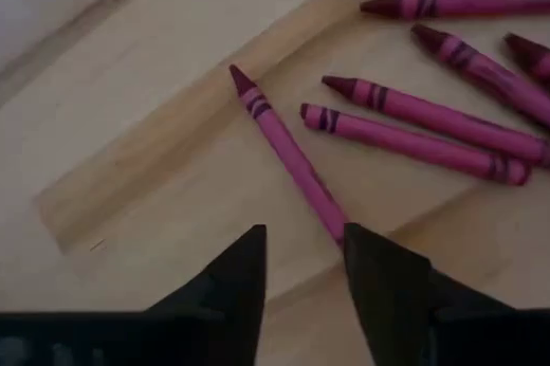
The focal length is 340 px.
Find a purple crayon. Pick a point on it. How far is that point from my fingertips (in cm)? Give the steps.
Where the fingertips would meet: at (310, 238), depth ≈ 11.0 cm
Purple crayon: at (486, 165), depth ≈ 11.8 cm
Forward = object depth - fingertip depth = 11.8 - 11.0 = 0.8 cm
Right of the fingertips ≈ 6.2 cm
Down from the fingertips ≈ -2.4 cm
Distance = sqrt(forward^2 + right^2 + down^2) = sqrt(0.8^2 + 6.2^2 + (-2.4)^2) = 6.7 cm
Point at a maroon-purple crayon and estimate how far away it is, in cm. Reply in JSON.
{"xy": [519, 94], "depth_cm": 11.6}
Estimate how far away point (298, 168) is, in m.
0.131
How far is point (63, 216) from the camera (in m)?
0.152
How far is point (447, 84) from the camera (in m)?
0.124
